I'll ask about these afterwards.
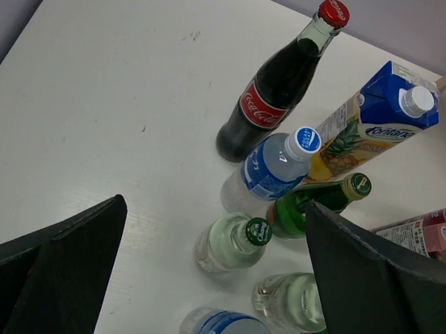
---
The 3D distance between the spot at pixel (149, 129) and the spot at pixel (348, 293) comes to 43.3 cm.
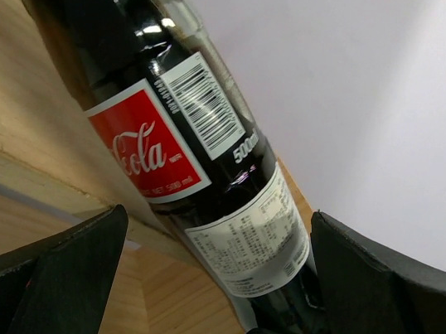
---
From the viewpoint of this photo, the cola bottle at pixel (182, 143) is 11.6 cm away.
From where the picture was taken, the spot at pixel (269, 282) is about 14.4 cm away.
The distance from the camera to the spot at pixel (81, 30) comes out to 11.1 cm.
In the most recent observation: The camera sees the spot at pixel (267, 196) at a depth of 13.4 cm.
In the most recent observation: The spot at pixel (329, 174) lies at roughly 53.8 cm from the camera.
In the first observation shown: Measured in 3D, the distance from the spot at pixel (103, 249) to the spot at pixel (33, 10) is 55.6 cm.
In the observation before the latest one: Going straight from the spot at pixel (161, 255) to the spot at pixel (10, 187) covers 21.4 cm.
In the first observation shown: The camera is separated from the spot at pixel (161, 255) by 42.8 cm.
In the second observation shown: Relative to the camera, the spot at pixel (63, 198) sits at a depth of 12.8 cm.
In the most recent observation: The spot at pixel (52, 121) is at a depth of 14.3 cm.
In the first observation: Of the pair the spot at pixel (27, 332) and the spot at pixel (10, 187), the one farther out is the spot at pixel (10, 187).
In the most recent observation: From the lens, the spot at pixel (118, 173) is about 16.3 cm away.
